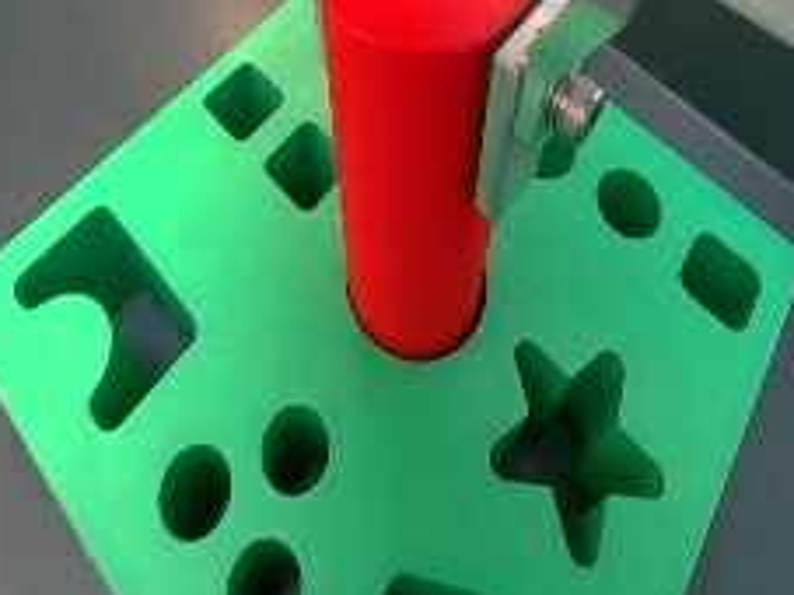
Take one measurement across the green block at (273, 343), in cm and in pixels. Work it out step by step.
Real size ~ 25.1 cm
Edges: (8, 245), (713, 507)
Apparent size = sqrt((713 - 8)**2 + (507 - 245)**2) = 752 px
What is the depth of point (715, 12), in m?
0.286
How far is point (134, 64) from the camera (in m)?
0.306
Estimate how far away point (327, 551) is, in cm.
16.0
